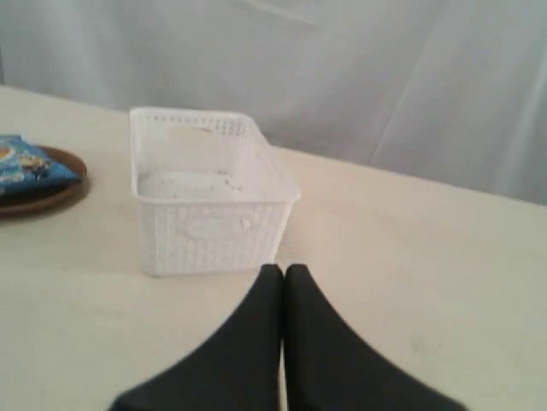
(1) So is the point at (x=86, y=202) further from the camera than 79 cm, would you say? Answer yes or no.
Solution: no
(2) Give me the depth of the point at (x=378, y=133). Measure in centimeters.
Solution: The point at (x=378, y=133) sits about 104.4 cm away.
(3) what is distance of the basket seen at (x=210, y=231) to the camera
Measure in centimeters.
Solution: It's 37.3 cm away.
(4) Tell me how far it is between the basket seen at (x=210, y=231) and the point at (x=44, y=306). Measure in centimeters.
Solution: It comes to 14.3 cm.
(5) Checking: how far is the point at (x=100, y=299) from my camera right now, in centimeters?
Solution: I'd say 35.5 cm.
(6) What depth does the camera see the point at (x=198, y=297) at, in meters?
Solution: 0.376 m from the camera.
